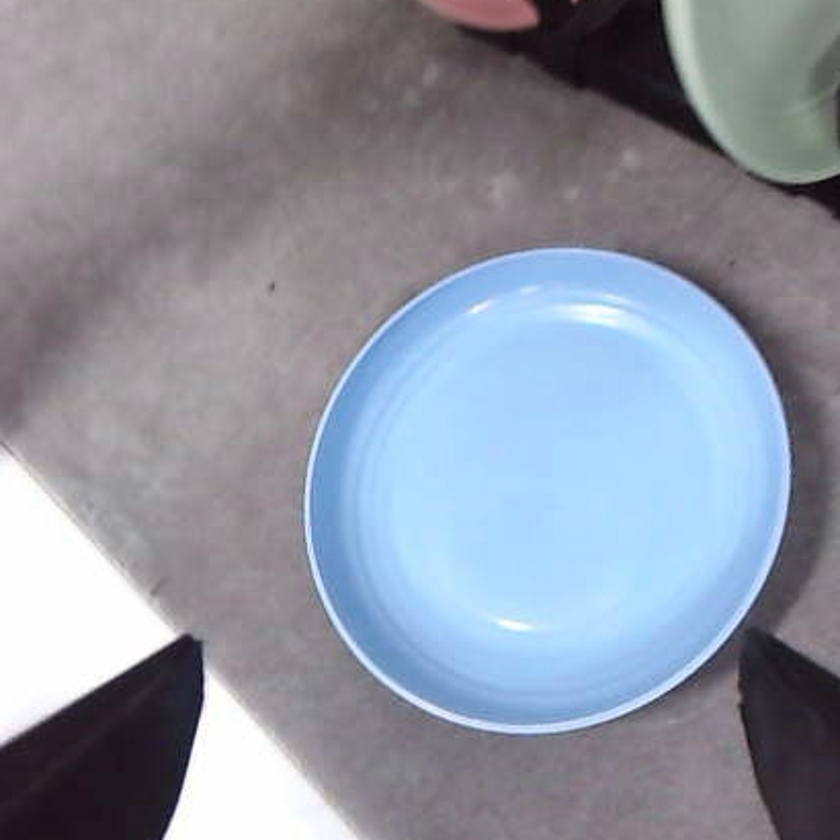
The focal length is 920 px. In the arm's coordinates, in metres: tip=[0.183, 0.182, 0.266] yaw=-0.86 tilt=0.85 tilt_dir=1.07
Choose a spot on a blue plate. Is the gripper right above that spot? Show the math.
Blue plate: at (552, 470)
Where the gripper would land: (720, 780)
Offset right in the image ≈ -0.055 m
Offset up in the image ≈ 0.121 m
Image right, in the arm's axes = (cos(yaw), sin(yaw)) = (cos(-0.86), sin(-0.86)) = (0.652, -0.758)
Image up, in the arm's axes = (-sin(yaw), cos(yaw)) = (0.758, 0.652)
Move = offset right × image right + offset up × image up = -0.055 × (0.652, -0.758) + 0.121 × (0.758, 0.652) = (0.056, 0.121) m
Target = tip + move = (0.183, 0.182) + (0.056, 0.121) = (0.239, 0.303) m
Length of the move = √(0.056² + 0.121²) = 0.133 m
Lined up (within 0.02 m)? 0.133 ≥ 0.02, so no
